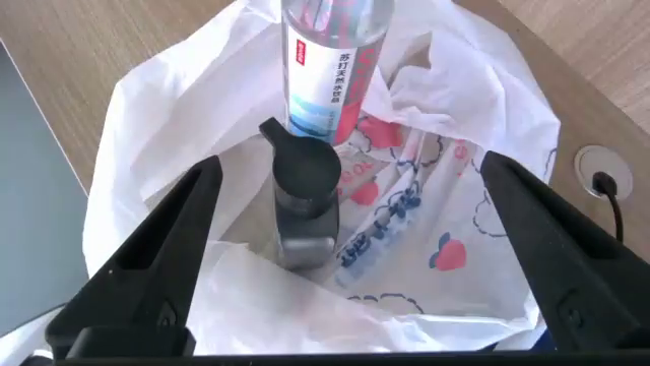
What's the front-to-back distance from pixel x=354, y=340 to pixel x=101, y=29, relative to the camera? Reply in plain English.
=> About 12.6 cm.
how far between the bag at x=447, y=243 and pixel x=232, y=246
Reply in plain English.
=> Just about 16.9 cm.
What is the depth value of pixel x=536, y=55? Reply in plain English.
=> Depth: 37.6 cm.
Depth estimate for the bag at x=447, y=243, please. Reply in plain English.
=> It's roughly 26.3 cm from the lens.
